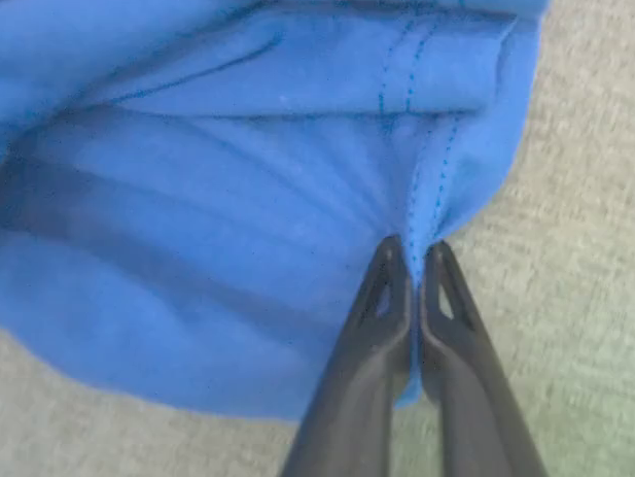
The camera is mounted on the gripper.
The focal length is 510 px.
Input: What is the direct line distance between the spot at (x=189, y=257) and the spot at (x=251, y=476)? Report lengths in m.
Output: 0.047 metres
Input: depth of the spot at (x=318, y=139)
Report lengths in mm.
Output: 102 millimetres
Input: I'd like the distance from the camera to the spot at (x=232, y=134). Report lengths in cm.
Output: 10.7 centimetres
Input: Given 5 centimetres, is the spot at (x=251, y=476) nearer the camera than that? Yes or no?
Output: no
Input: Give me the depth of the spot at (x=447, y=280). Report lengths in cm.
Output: 8.9 centimetres
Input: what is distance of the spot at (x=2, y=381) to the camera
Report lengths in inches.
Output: 5.0 inches
